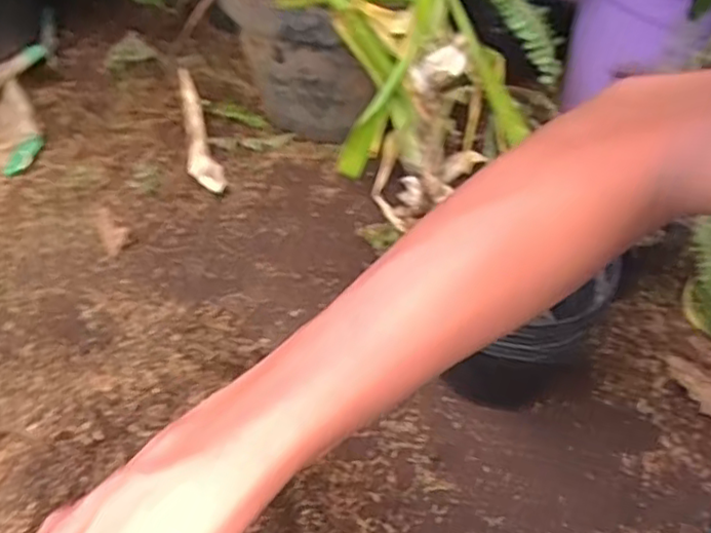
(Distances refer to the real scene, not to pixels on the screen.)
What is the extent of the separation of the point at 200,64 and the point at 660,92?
0.946 metres

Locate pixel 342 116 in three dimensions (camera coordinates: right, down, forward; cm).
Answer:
(-1.9, -21.2, 98.1)

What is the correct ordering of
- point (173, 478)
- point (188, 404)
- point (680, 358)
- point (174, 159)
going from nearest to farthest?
point (173, 478), point (188, 404), point (680, 358), point (174, 159)

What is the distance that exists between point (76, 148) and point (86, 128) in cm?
5.6

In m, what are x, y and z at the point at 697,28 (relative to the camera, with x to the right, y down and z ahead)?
(0.311, -0.216, 0.638)

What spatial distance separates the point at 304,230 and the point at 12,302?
1.161ft

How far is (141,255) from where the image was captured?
83.6 cm

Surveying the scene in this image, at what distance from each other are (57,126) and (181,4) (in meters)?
0.267

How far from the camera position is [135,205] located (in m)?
0.898

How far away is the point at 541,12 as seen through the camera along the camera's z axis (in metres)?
0.716

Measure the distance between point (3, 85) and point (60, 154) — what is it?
171 millimetres

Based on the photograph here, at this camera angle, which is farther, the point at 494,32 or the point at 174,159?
the point at 174,159

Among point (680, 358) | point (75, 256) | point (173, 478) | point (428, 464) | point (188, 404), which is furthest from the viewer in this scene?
point (75, 256)

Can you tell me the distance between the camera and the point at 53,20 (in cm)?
117.4

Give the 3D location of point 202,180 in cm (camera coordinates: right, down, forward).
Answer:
(-20.4, -11.5, 91.5)

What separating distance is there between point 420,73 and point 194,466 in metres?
0.634

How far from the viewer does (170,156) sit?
96.6cm

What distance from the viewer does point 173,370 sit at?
0.620m

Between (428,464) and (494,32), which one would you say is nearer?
(428,464)

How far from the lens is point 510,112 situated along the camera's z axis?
2.658 ft

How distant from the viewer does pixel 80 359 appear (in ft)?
2.356

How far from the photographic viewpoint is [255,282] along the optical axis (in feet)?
2.665

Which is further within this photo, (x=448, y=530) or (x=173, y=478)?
(x=448, y=530)
